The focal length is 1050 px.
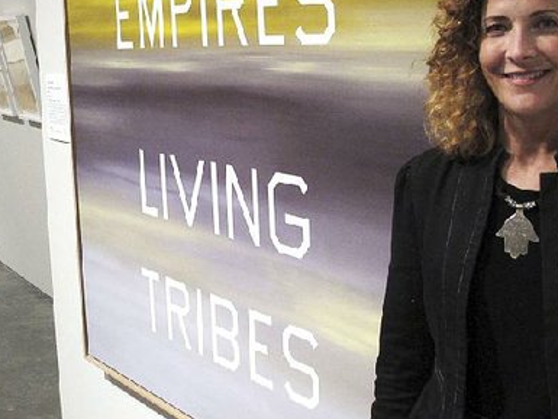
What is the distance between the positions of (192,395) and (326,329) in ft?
2.66

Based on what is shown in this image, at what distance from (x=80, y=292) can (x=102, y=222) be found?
16.1 inches

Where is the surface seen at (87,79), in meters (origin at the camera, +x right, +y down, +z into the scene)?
(-0.68, -0.47, 3.70)

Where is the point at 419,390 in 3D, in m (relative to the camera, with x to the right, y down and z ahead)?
(0.28, 0.36, 2.16)

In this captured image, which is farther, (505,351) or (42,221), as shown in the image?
(42,221)

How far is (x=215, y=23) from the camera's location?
296 cm

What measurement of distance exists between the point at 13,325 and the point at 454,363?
18.5ft

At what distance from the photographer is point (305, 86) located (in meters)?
2.65

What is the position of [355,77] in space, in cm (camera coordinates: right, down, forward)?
(18, -31, 249)

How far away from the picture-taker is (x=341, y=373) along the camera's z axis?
2.67m

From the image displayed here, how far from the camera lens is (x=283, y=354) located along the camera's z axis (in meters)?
2.87

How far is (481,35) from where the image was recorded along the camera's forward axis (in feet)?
6.18

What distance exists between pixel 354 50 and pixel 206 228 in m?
0.86

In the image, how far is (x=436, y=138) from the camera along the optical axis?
79.0 inches

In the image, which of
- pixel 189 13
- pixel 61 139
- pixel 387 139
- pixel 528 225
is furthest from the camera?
pixel 61 139

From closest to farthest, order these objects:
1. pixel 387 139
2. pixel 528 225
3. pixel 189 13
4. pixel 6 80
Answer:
1. pixel 528 225
2. pixel 387 139
3. pixel 189 13
4. pixel 6 80

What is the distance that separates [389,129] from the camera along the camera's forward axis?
7.97 feet

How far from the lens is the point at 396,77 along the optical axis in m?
2.38

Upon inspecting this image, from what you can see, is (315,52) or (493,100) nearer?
(493,100)

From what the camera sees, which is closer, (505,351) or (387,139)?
(505,351)

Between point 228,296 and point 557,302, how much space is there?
4.64 ft

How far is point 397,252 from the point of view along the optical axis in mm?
2088

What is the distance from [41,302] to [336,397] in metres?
5.39
